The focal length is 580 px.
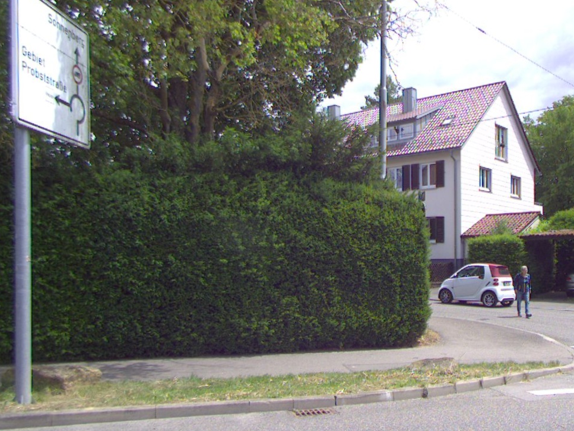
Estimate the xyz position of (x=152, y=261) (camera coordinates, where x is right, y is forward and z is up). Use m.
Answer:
(-2.33, 10.55, -0.79)

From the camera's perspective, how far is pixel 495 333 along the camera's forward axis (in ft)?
41.4

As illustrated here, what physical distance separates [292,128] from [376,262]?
3070 mm

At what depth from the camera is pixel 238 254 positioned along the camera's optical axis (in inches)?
425

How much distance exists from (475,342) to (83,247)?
754cm

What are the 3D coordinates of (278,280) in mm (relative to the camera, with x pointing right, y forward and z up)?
(-143, 10903, -1172)

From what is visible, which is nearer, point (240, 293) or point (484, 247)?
point (240, 293)

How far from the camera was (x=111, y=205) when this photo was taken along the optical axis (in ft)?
34.5

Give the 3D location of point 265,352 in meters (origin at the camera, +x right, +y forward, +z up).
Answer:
(-0.39, 10.63, -2.39)

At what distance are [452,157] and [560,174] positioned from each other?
23.0m

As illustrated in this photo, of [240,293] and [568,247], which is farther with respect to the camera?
[568,247]

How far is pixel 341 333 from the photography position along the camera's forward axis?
11048 mm

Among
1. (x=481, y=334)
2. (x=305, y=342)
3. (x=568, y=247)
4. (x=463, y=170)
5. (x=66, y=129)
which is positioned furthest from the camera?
(x=463, y=170)

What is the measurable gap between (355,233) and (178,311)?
11.7 ft

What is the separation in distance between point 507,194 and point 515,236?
12065mm

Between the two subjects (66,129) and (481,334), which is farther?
(481,334)

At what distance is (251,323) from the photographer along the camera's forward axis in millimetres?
10663

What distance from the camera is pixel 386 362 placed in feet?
30.7

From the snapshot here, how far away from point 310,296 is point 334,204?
1.77 metres

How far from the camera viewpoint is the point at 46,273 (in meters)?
10.2

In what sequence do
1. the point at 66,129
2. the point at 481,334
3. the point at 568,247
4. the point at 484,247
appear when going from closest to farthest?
the point at 66,129, the point at 481,334, the point at 484,247, the point at 568,247

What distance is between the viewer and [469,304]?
19.4m

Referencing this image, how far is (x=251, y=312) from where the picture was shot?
423 inches
